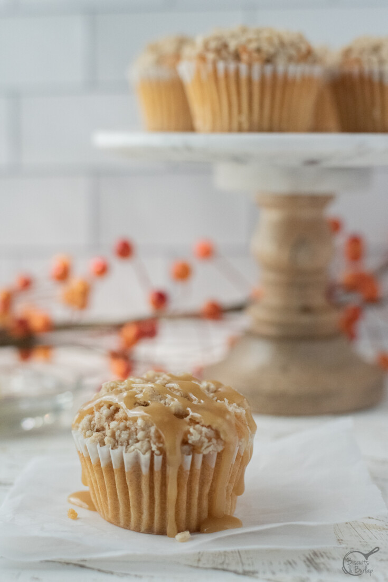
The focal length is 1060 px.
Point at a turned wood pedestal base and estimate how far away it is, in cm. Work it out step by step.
Position in the image: (296, 321)
Edge pixels: (285, 195), (305, 413)
Span in the image = √((305 − 285)² + (413 − 195)²) = 219 px
Physical span ≈ 12.0 cm
Depth = focal length × physical span / span in the image = 1060 × 12.0 / 219 = 58.1 cm
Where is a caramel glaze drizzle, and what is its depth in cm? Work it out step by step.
Position in the image: (181, 428)
Edge pixels: (127, 383), (242, 477)
Span in the image = √((242 − 127)² + (477 − 383)²) = 149 px
Physical span ≈ 5.8 cm
Depth = focal length × physical span / span in the image = 1060 × 5.8 / 149 = 41.3 cm
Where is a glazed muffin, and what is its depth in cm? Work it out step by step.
Position in the image: (165, 452)
Edge pixels: (77, 449), (250, 455)
Span in the image = √((250 − 77)² + (455 − 449)²) = 173 px
Physical span ≈ 6.8 cm
Depth = focal length × physical span / span in the image = 1060 × 6.8 / 173 = 41.7 cm
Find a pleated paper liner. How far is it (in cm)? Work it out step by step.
Position in the image: (147, 486)
Edge pixels: (86, 479), (235, 495)
Span in the image = √((235 − 86)² + (495 − 479)²) = 150 px
Physical span ≈ 5.9 cm
Depth = focal length × physical span / span in the image = 1060 × 5.9 / 150 = 41.7 cm
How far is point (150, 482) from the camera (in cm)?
41.5
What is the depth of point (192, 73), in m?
0.54
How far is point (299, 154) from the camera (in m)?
0.49
